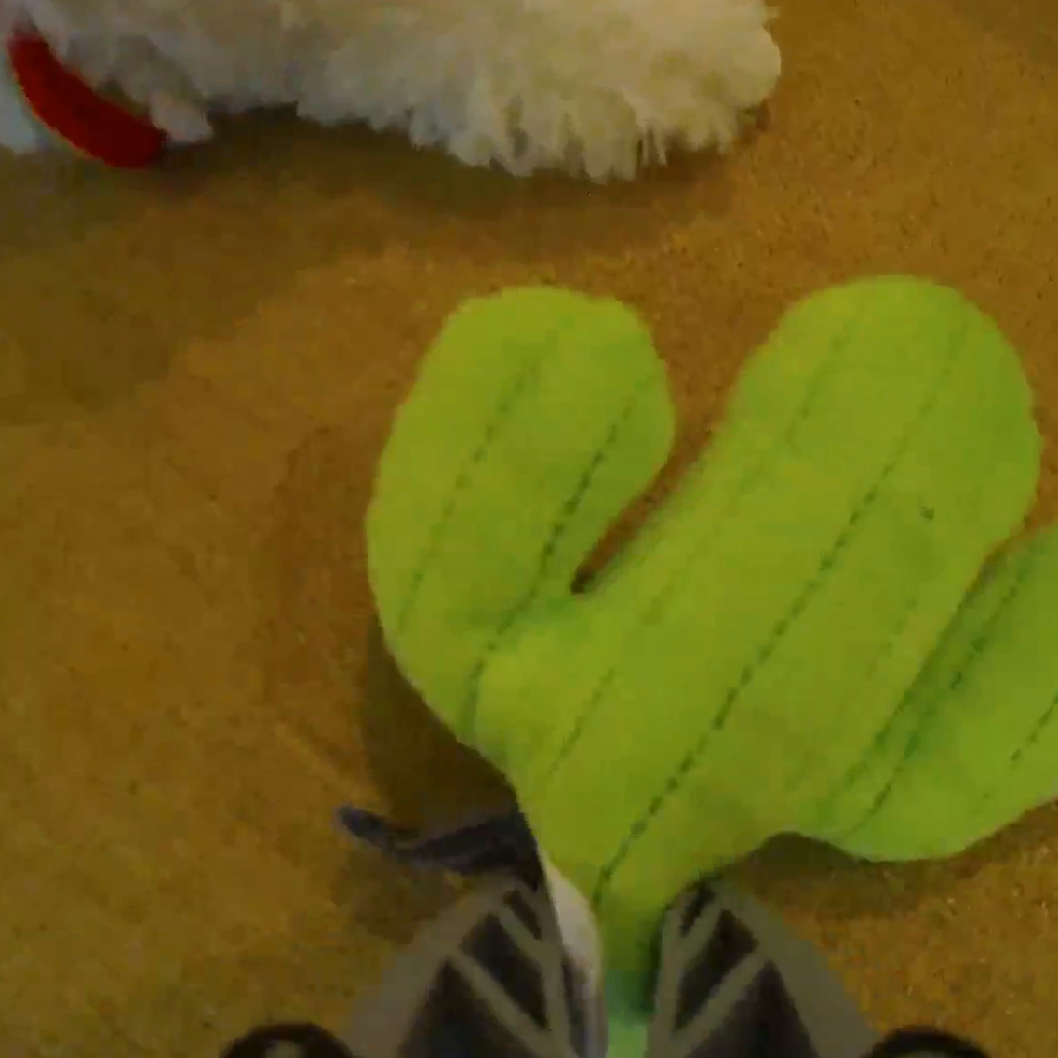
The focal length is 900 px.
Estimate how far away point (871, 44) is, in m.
0.182
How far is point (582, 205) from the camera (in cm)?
16.0
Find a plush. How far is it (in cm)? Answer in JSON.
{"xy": [822, 651], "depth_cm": 9.8}
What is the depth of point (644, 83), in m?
0.139
